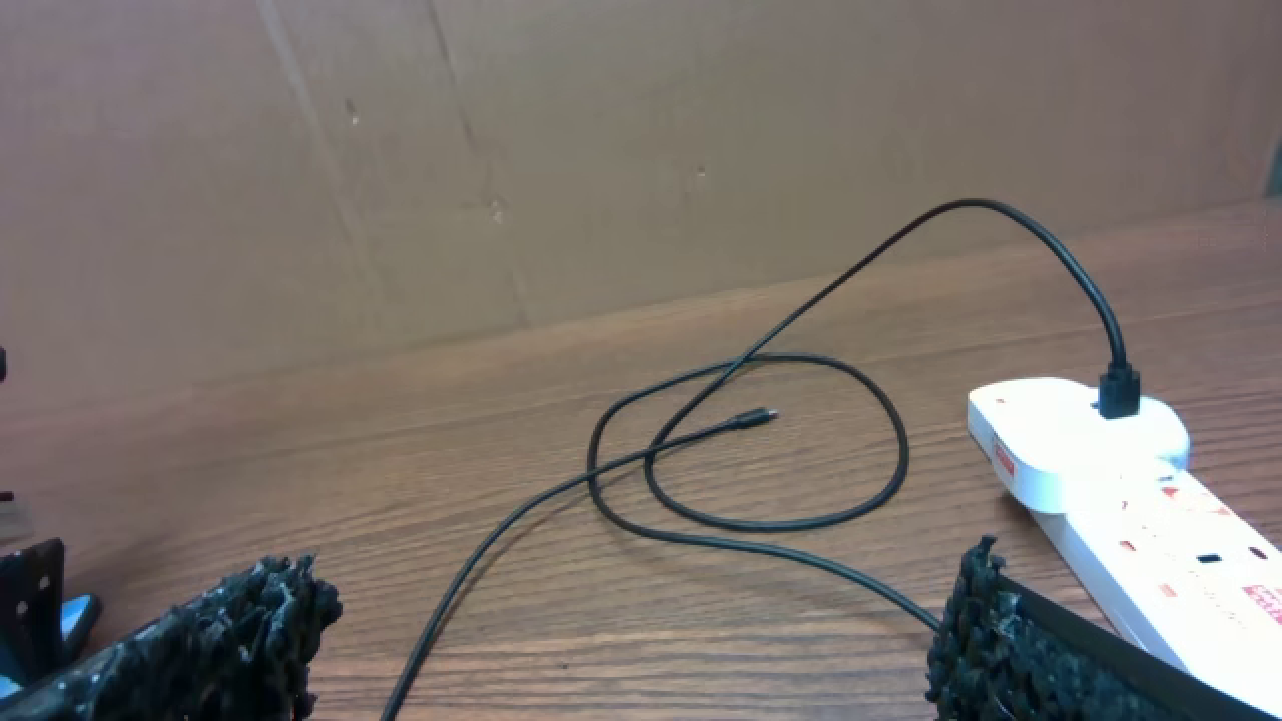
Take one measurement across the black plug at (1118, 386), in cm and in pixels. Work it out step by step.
True size ≈ 2.2 cm
Endpoints: (1118, 365), (1118, 415)
Size in pixels = 415 - 365 = 50 px
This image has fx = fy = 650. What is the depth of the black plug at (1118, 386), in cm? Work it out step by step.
Depth = focal length * true size / size in pixels = 650 * 2.2 / 50 = 28.6 cm
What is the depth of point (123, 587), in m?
0.414
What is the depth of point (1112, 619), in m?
0.253
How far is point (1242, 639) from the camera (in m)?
0.215
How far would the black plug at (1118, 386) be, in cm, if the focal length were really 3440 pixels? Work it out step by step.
Depth = focal length * true size / size in pixels = 3440 * 2.2 / 50 = 151.4 cm
